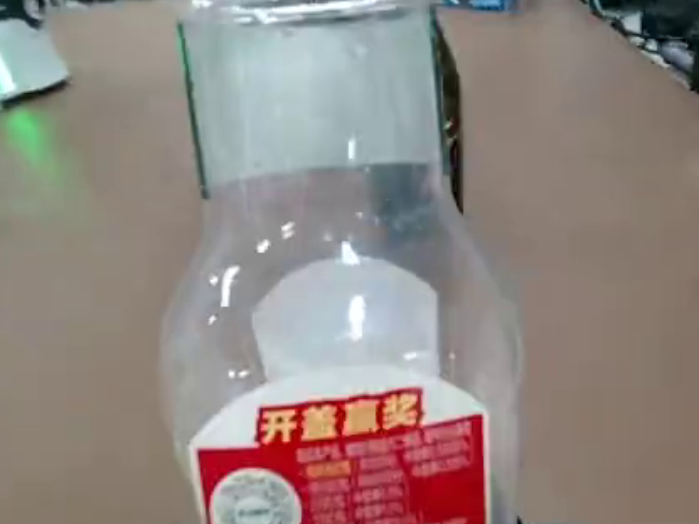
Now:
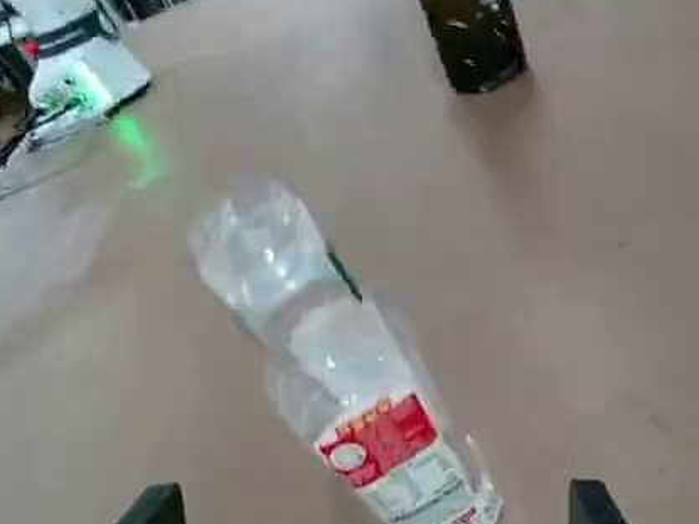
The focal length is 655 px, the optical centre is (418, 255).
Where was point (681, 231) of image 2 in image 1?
[575, 498]
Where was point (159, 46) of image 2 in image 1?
[90, 43]
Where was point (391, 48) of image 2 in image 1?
hidden
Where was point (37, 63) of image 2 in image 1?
out of view
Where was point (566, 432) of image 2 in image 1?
out of view
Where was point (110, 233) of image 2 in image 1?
out of view
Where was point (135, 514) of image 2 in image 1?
on the gripper
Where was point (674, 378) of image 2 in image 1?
out of view
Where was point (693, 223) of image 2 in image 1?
[589, 491]
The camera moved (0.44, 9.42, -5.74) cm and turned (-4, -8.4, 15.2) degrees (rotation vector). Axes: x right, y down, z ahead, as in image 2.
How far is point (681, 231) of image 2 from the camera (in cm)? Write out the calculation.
In image 1: (575, 498)
Lens distortion: small
With the camera's turn undone = (575, 498) rotated by (4, 8.4, -15.2) degrees = (731, 396)
Parallax in y = 396 - 231 = 165 px
Pixels from centre = 396 - 255 = 141 px
Depth = (focal length × move down - pixels from centre × move ahead) / parallax = (655 × 9.42 - 141 × (-5.74)) / 165 = (6170.1 - (-809.34)) / 165 = 6979.44 / 165 = 42.3 cm
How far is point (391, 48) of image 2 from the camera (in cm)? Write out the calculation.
In image 1: hidden, so can't triangulate
Depth ≈ 87.0 cm
